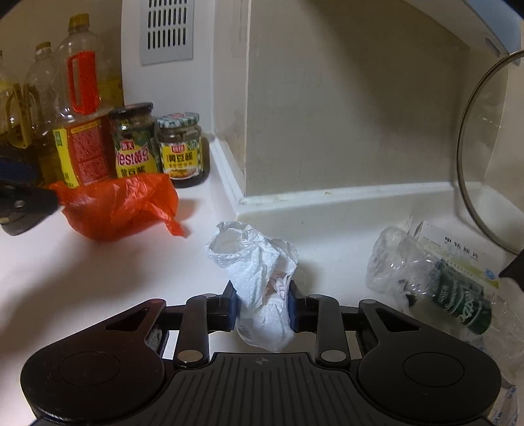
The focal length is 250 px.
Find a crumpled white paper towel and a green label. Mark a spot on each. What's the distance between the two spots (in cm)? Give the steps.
Crumpled white paper towel: pixel (259, 275), depth ~ 11.8 cm
Green label: pixel (442, 285), depth ~ 13.3 cm
Offset in the image plane ~ 13.0 cm
Depth offset = 13.3 - 11.8 = 1.5 cm
Distance = sqrt(offset in the image plane**2 + depth offset**2) = sqrt(13.0**2 + 1.5**2) = 13.1 cm
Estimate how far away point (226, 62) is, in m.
0.217
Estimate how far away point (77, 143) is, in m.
0.255
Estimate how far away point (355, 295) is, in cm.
19.4
